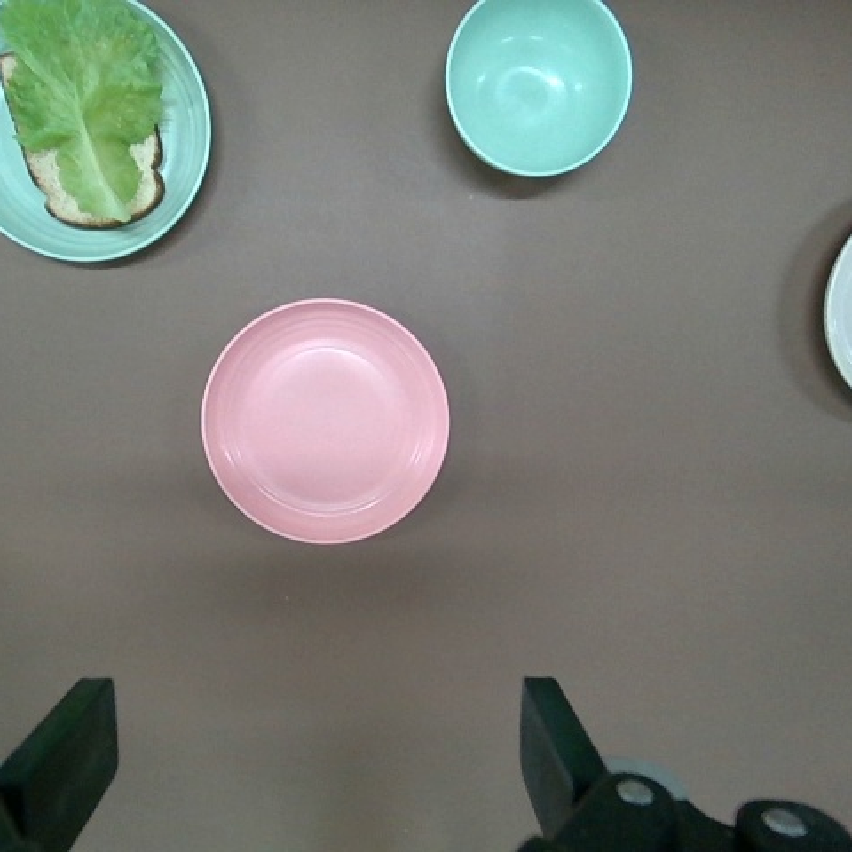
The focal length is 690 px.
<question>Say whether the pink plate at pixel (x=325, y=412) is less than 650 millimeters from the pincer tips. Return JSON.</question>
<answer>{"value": true}</answer>
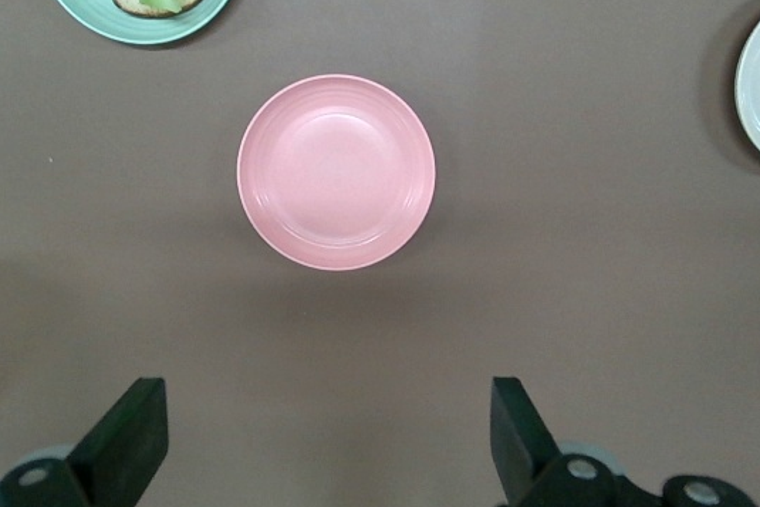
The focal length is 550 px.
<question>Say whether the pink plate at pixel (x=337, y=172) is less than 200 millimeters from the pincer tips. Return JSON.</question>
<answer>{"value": false}</answer>
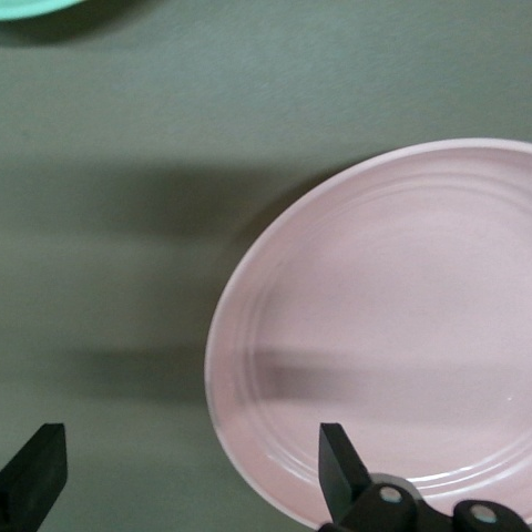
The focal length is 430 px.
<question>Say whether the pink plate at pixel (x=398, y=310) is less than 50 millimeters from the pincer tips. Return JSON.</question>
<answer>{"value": false}</answer>
